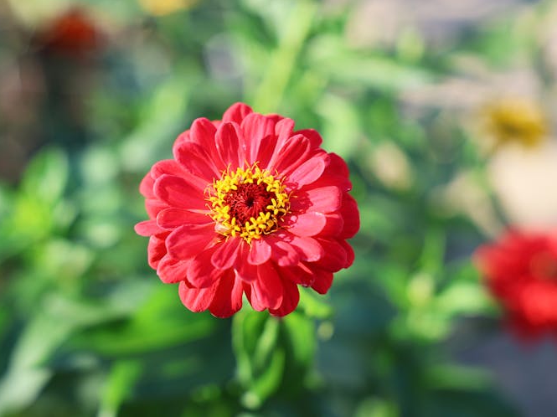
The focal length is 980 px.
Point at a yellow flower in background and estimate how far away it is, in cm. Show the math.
Pixel: (515, 121)
Opposite edges: (482, 115), (547, 128)
Size in the image = sqrt((547 - 482)^2 + (128 - 115)^2) = 66 px
Real size ≈ 3.6 cm
Distance from the camera = focal length * real size / size in the image = 980 * 3.6 / 66 = 53.5 cm
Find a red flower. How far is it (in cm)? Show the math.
Pixel: (249, 213)
Opposite edges: (135, 227), (354, 202)
Size in the image = sqrt((354 - 135)^2 + (227 - 202)^2) = 220 px
Real size ≈ 6.4 cm
Distance from the camera = focal length * real size / size in the image = 980 * 6.4 / 220 = 28.5 cm
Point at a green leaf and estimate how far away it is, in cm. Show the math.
Pixel: (46, 176)
Opposite edges: (37, 199), (58, 149)
Size in the image = sqrt((58 - 37)^2 + (199 - 149)^2) = 54 px
Real size ≈ 2.4 cm
Distance from the camera = focal length * real size / size in the image = 980 * 2.4 / 54 = 43.6 cm
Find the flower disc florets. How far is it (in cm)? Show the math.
Pixel: (247, 203)
Opposite edges: (210, 208), (288, 198)
Size in the image = sqrt((288 - 210)^2 + (208 - 198)^2) = 79 px
Real size ≈ 2.3 cm
Distance from the camera = focal length * real size / size in the image = 980 * 2.3 / 79 = 28.5 cm
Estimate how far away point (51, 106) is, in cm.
63.6
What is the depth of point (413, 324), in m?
0.409
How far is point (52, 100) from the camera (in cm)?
63.8
